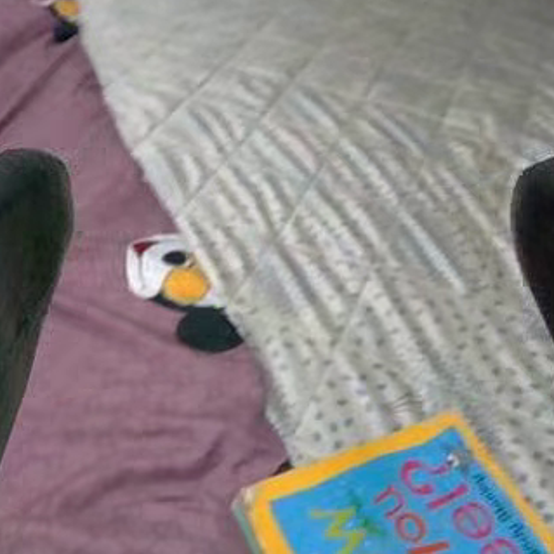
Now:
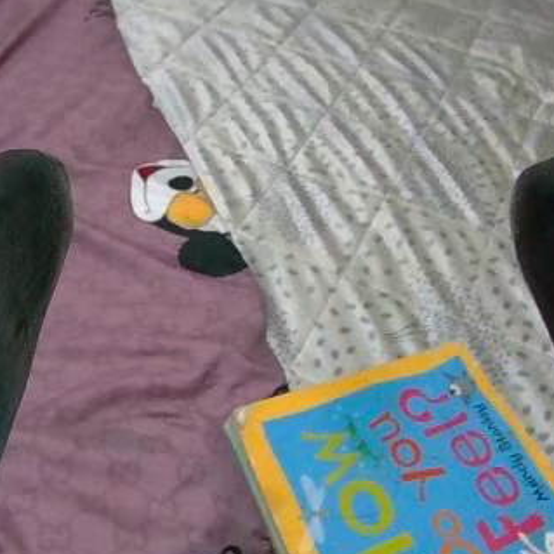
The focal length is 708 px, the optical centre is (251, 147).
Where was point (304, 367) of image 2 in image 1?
[305, 442]
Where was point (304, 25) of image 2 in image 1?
[286, 96]
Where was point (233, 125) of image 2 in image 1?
[222, 198]
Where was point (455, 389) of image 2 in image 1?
[453, 460]
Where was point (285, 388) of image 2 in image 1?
[288, 464]
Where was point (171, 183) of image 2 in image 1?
[165, 258]
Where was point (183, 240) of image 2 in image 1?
[179, 316]
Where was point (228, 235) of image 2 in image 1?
[223, 309]
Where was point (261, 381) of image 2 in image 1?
[265, 458]
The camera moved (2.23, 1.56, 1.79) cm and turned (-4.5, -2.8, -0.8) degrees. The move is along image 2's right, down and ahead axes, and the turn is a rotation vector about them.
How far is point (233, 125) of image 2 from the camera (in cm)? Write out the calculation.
In image 1: (222, 198)
Lens distortion: small
Without the rotation = (222, 198) rotated by (4.5, 2.8, 0.8) degrees = (256, 142)
Parallax in x = 256 - 233 = 23 px
Pixels from centre = 256 - 251 = 5 px
Depth = (focal length * move right - pixels from centre * move ahead) / parallax = (708 * 2.23 - 5 * 1.79) / 23 = (1578.84 - 8.95) / 23 = 1569.89 / 23 = 68.3 cm
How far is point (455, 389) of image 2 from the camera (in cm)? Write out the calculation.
In image 1: (453, 460)
Lens distortion: small
Without the rotation = (453, 460) rotated by (4.5, 2.8, 0.8) degrees = (480, 403)
Parallax in x = 480 - 455 = 25 px
Pixels from centre = 480 - 251 = 229 px
Depth = (focal length * move right - pixels from centre * move ahead) / parallax = (708 * 2.23 - 229 * 1.79) / 25 = (1578.84 - 409.91) / 25 = 1168.93 / 25 = 46.8 cm
